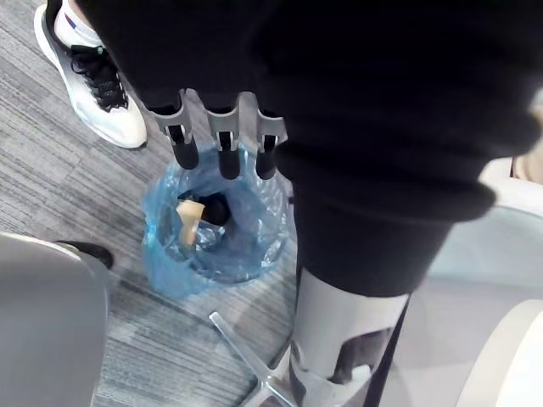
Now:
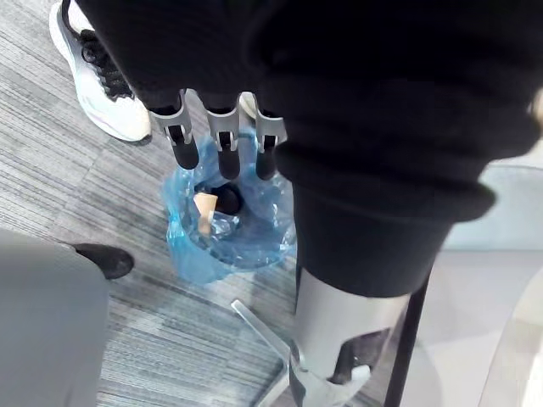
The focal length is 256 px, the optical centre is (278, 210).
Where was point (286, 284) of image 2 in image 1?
[267, 299]
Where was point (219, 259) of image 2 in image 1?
[197, 273]
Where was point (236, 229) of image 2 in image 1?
[221, 239]
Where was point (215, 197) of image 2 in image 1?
[202, 206]
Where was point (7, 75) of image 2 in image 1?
[0, 65]
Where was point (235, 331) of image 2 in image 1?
[211, 344]
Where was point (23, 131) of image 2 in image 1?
[9, 122]
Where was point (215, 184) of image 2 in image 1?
[204, 193]
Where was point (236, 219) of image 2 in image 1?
[222, 229]
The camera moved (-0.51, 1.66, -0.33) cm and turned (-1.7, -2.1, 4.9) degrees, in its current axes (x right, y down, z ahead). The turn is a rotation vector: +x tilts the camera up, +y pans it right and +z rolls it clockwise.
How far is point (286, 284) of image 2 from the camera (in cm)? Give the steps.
In image 1: (267, 299)
Lens distortion: small
Corrected for the turn = (267, 299) rotated by (1.7, 2.1, -4.9) degrees = (284, 291)
Disparity in y = 291 − 284 = 7 px, too small to triangulate
Depth ≈ 72.1 cm
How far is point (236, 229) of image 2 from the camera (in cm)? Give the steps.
In image 1: (221, 239)
Lens distortion: small
Corrected for the turn = (221, 239) rotated by (1.7, 2.1, -4.9) degrees = (233, 235)
Disparity in y = 235 − 229 = 6 px, too small to triangulate
Depth ≈ 58.7 cm
